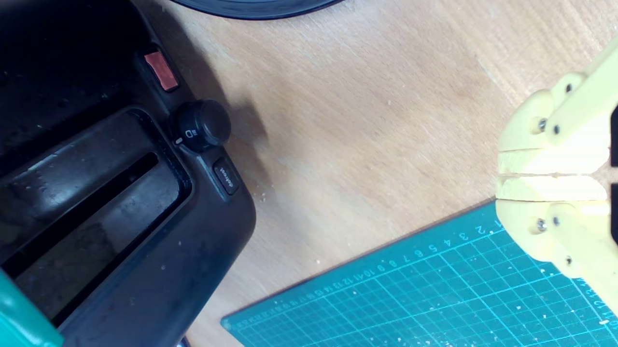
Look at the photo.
Can you tell how far the surface at (27,23) is from the camera? Answer: 7.2 inches
nearer the camera? the surface at (317,125) or the surface at (317,303) Answer: the surface at (317,125)
What distance is the surface at (354,330) from the camera at? Answer: 16.6 inches
In terms of distance from the camera, by what margin does the surface at (292,76) exceed the surface at (460,65)? Answer: 1.8 inches
How far apart are the surface at (27,23) and the surface at (317,303) in real space, point to point? Answer: 14.4 inches
The surface at (301,21) is how far from the camera? Answer: 10.1 inches
Q: distance between the surface at (301,21) and the surface at (460,65)? Answer: 4.4 inches
